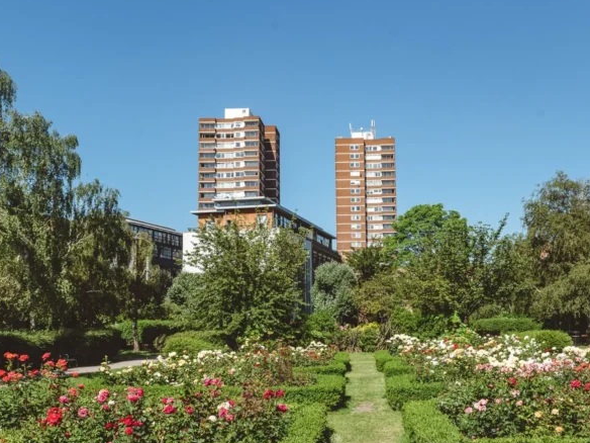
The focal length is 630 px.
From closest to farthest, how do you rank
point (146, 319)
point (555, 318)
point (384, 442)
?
point (384, 442)
point (555, 318)
point (146, 319)

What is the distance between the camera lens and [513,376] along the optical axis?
29.4ft

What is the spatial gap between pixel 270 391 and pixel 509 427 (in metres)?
3.22

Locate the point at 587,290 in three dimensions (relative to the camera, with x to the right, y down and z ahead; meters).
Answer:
(14.59, 3.47, 29.89)

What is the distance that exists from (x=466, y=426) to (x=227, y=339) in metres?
12.9

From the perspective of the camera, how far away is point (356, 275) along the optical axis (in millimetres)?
48602

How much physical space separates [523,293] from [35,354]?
2445 centimetres

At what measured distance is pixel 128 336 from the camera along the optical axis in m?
40.6

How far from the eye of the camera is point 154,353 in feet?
115

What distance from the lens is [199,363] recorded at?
14.3 meters

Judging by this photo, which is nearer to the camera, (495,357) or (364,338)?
(495,357)

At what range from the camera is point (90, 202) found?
32513 mm

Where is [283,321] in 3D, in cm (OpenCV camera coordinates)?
(-31, 298, 1897)

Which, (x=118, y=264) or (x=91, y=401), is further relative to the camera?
(x=118, y=264)

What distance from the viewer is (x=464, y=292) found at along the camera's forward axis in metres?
23.6

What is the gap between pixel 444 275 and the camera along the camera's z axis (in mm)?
23829

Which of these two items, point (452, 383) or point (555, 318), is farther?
point (555, 318)

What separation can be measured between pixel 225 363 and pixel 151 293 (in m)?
24.6

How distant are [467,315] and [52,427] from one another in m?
19.1

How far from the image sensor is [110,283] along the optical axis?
107ft

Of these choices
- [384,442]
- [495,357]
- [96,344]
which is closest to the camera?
[384,442]

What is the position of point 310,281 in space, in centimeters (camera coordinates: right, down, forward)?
(142, 509, 5331)

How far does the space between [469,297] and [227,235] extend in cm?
997
